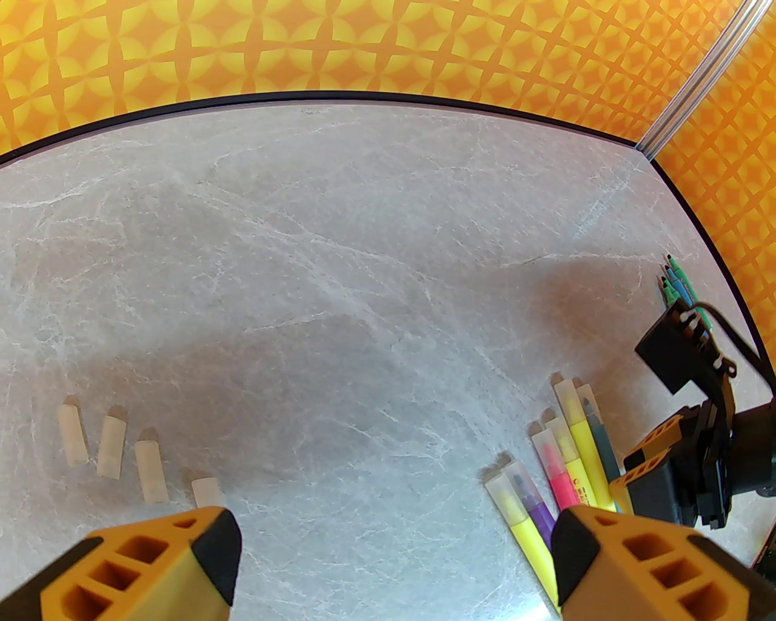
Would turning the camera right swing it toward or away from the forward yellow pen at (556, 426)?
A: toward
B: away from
A
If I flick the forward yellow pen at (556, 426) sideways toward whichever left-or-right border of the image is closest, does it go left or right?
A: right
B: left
A
